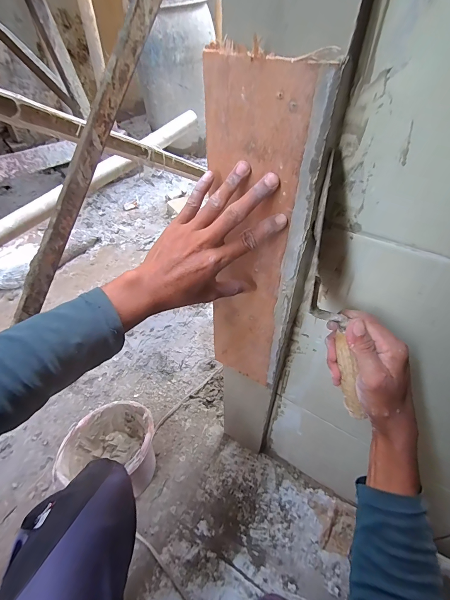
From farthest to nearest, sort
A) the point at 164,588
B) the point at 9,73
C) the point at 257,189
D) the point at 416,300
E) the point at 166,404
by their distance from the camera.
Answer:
the point at 9,73
the point at 166,404
the point at 164,588
the point at 416,300
the point at 257,189

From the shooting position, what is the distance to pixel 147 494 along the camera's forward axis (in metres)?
0.786

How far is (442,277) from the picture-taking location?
0.305 meters

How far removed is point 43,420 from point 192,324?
0.591 metres

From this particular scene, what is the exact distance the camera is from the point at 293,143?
10.94 inches

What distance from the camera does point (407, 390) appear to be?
320 mm

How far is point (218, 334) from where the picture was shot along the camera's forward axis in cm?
54.7

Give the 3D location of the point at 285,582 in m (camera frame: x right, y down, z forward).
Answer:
(0.126, 0.588, 0.634)

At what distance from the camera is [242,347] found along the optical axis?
526 millimetres

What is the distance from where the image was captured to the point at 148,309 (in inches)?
13.13

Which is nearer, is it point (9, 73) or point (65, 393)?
point (65, 393)

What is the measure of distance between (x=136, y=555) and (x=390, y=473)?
64.8 centimetres

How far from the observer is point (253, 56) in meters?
0.252

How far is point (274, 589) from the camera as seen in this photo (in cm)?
62.7

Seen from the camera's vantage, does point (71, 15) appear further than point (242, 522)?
Yes

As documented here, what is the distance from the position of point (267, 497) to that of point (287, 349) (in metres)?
0.467

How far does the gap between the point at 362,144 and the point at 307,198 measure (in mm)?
64

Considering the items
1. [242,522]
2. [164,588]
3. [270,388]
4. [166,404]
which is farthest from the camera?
[166,404]

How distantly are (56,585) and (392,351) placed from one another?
50.2cm

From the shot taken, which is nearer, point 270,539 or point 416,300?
point 416,300

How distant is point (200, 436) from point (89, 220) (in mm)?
1355

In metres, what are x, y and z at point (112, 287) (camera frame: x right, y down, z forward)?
(-0.120, -0.013, 0.323)

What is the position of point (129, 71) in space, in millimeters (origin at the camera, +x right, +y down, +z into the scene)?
(-124, -296, 394)
